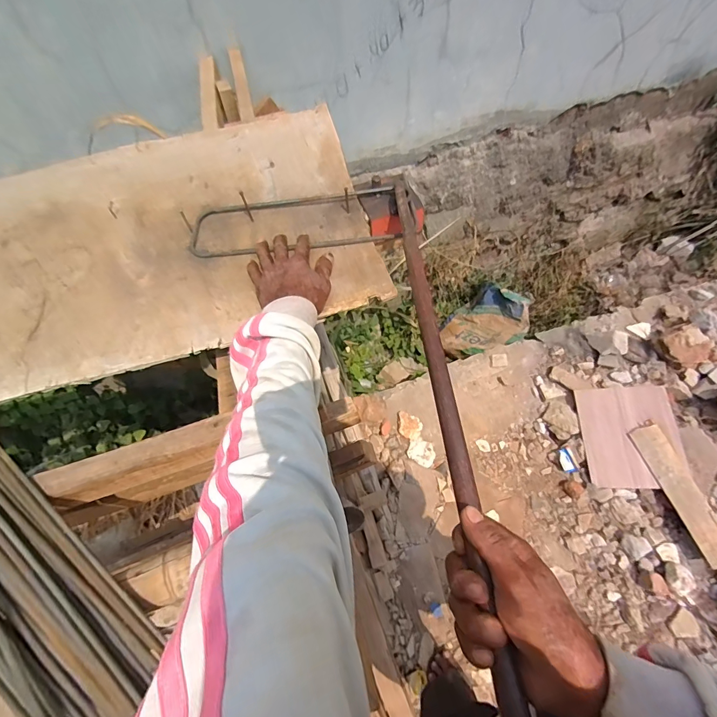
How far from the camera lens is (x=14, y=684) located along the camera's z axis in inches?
13.80

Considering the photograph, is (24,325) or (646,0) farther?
(646,0)

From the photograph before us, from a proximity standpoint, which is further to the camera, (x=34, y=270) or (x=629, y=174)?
(x=629, y=174)

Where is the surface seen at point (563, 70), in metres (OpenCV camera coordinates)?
(0.763, -1.068, 1.440)

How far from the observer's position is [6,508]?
1.398 feet

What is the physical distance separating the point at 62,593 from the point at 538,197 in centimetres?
206.1

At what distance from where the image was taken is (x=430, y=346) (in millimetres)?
429

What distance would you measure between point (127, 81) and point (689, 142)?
231.2 cm

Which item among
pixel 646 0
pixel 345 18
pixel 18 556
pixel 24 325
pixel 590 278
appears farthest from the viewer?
pixel 590 278

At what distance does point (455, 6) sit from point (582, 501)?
5.277 ft

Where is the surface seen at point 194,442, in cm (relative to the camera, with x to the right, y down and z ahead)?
(-19.3, 9.9, 45.6)

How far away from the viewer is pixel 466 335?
2.083m

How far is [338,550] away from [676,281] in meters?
2.676

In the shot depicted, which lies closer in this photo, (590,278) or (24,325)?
(24,325)

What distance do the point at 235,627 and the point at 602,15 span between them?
1926 millimetres

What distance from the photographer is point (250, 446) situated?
0.968 feet

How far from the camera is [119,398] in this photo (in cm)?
178.7

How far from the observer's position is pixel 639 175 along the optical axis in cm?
185.9

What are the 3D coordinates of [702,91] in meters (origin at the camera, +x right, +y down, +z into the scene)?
(1.451, -1.128, 1.637)

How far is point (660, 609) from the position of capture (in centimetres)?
111.8

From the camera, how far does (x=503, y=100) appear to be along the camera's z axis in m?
1.477

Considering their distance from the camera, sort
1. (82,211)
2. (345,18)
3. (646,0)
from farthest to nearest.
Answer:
(646,0)
(345,18)
(82,211)

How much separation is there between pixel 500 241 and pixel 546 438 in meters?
0.981
